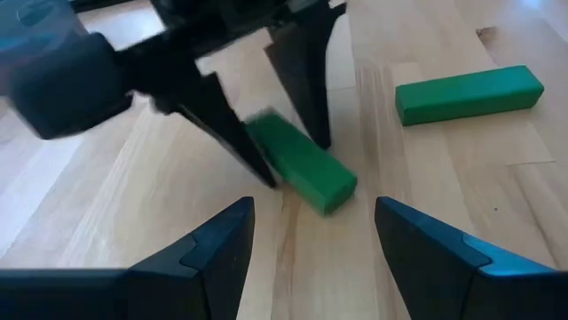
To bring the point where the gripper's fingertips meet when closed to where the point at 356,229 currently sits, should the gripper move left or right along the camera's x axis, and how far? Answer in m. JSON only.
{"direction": "right", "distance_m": 0.025}

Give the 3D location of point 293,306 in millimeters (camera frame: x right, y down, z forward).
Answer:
(3, 65, 130)

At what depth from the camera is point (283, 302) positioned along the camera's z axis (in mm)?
132

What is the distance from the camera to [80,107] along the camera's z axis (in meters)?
0.10

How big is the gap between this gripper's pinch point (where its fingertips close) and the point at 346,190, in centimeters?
4.7

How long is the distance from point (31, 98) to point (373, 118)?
17.2 cm

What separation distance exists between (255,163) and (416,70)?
14.2 cm

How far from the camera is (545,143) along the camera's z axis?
152 millimetres

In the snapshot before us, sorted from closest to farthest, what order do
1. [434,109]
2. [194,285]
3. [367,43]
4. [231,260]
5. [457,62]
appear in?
[194,285] → [231,260] → [434,109] → [457,62] → [367,43]

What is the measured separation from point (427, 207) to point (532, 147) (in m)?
0.07

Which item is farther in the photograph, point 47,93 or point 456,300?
point 47,93

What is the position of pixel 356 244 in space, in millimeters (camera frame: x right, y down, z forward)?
(34, 40, 141)

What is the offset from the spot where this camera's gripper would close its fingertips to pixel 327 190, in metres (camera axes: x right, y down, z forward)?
(0.011, -0.005, 0.038)

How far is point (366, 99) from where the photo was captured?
204mm

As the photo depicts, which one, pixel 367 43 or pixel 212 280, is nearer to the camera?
pixel 212 280

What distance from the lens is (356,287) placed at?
0.424 ft

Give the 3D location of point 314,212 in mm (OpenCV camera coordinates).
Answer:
(15, 27, 157)

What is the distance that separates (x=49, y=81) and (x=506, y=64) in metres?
0.26

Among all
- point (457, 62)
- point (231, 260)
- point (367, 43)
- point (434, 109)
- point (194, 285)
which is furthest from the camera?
point (367, 43)

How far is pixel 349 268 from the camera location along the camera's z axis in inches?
5.31

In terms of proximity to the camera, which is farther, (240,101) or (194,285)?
(240,101)

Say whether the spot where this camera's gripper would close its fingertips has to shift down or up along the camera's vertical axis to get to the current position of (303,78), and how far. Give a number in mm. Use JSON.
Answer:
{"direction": "up", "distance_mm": 68}

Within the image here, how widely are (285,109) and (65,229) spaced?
171 mm

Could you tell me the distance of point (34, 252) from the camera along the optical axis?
0.603ft

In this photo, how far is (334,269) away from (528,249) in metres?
0.08

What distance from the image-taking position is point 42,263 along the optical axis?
176 mm

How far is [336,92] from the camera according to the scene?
216 millimetres
